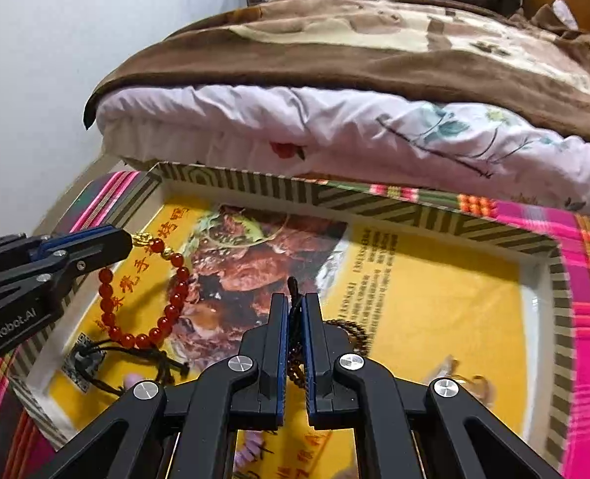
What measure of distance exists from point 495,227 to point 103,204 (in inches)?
14.00

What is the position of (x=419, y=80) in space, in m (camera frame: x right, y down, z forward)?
(0.228, -0.288, 0.466)

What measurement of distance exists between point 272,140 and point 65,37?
1178 millimetres

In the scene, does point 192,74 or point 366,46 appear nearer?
point 192,74

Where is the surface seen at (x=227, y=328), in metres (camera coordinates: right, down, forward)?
(-0.041, 0.054, 0.177)

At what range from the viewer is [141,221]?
242 mm

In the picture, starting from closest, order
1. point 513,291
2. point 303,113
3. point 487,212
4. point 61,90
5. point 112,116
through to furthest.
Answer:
point 513,291 → point 487,212 → point 303,113 → point 112,116 → point 61,90

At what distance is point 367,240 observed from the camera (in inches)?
8.14

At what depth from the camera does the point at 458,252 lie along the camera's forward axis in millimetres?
187

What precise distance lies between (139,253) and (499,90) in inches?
25.61

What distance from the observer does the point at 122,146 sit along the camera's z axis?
0.617 metres

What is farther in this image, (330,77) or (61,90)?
(61,90)

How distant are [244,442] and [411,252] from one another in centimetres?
15.5

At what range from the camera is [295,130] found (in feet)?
1.538

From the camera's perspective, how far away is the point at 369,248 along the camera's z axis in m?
0.203

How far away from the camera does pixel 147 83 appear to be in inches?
21.18

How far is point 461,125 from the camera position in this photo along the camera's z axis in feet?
1.258
